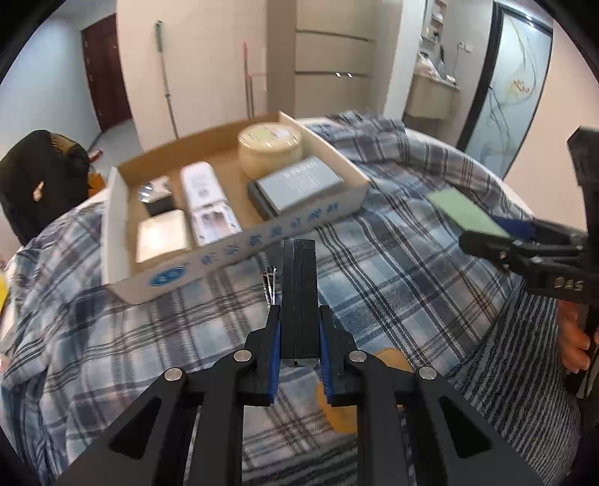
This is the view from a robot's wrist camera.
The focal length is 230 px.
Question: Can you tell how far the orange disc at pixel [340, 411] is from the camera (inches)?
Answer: About 4.2 inches from the camera.

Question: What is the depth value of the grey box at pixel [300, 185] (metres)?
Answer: 0.196 metres or so.

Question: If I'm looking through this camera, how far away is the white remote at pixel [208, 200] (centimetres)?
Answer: Maybe 20.5 centimetres.

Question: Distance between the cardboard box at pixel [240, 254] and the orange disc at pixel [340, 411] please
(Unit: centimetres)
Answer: It comes to 13.3 centimetres.

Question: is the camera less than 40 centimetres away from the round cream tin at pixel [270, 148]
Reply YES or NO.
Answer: YES

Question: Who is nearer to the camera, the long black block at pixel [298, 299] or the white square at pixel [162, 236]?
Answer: Should be the long black block.

